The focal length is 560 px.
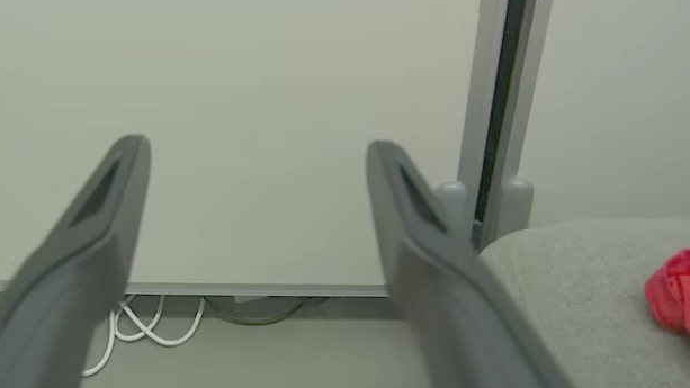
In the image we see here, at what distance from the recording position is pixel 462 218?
0.72 meters

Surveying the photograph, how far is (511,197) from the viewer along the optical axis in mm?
723

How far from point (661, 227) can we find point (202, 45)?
1.482ft

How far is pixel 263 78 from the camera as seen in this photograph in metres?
0.61

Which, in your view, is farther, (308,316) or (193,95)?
(308,316)

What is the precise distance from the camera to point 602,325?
0.35 m

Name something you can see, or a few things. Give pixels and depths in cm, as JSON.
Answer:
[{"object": "seat", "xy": [594, 334], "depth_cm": 34.5}]

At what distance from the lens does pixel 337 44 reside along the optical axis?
1.959 feet

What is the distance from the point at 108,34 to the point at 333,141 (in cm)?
28.5

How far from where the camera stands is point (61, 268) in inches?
2.87

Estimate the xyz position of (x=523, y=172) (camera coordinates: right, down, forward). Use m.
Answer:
(0.216, -0.028, 0.714)

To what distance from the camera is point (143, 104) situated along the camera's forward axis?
609 mm

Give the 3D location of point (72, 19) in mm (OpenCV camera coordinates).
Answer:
(-296, -189, 551)

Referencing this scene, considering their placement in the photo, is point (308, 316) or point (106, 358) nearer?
point (106, 358)

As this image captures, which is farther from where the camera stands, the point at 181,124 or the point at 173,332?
the point at 173,332

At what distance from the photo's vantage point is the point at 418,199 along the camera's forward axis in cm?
9.4

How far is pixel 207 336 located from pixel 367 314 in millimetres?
232

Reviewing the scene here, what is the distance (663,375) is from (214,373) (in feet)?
1.80
